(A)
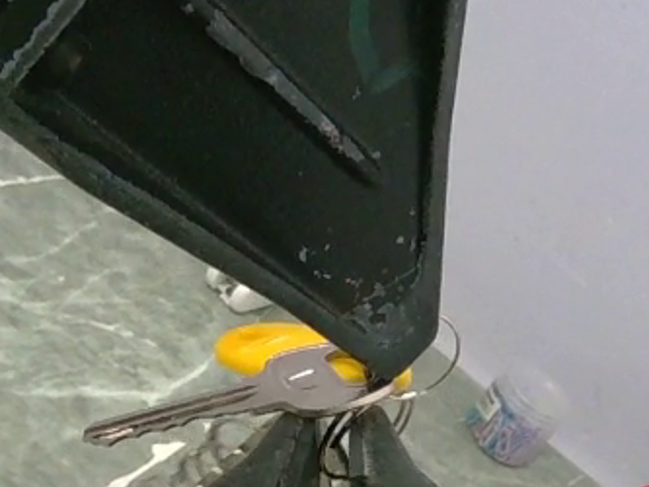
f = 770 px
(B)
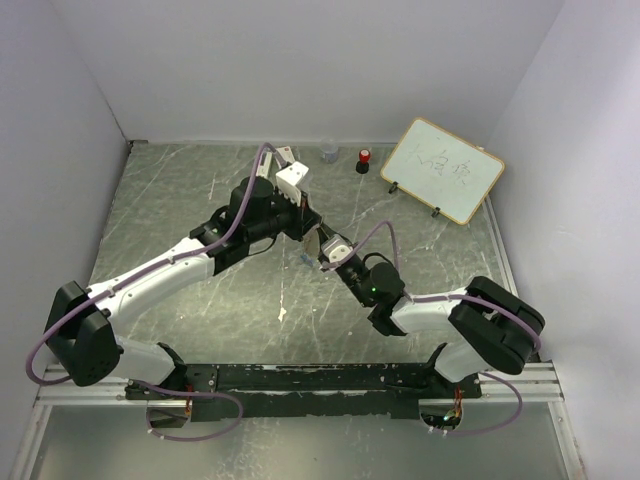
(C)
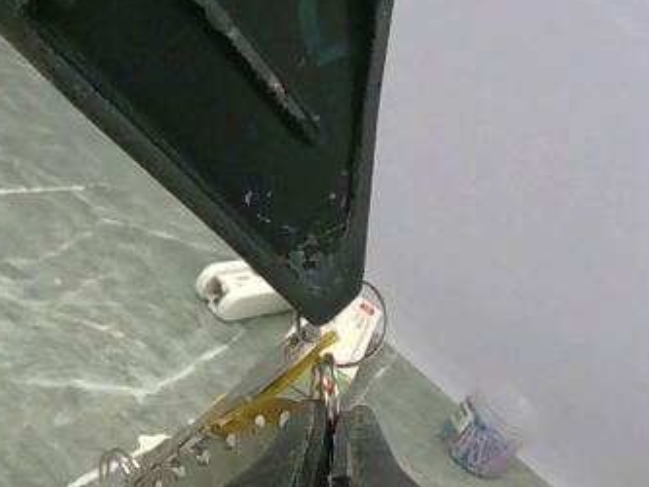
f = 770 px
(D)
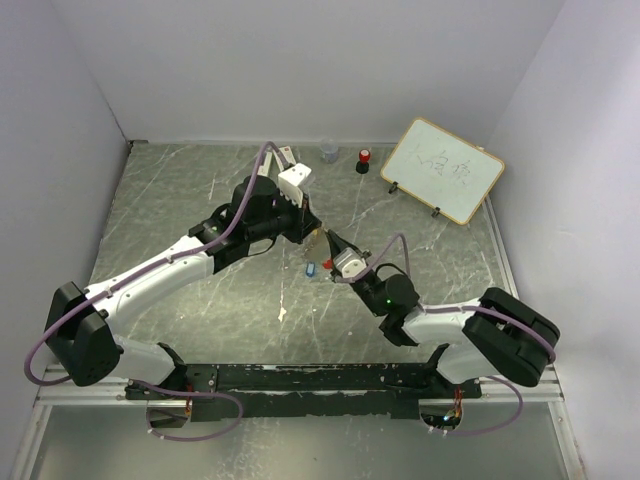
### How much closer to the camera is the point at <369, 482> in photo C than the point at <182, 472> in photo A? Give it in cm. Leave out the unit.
29.8

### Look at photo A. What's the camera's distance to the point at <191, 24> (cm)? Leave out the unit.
9.2

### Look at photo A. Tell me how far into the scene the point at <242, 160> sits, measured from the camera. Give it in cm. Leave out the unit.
10.4

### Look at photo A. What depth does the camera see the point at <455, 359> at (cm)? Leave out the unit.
63.2

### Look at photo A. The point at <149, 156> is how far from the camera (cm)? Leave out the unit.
9.8

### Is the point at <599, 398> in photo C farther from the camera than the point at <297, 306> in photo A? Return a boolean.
True

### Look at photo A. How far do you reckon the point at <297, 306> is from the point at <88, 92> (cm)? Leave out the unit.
4.3

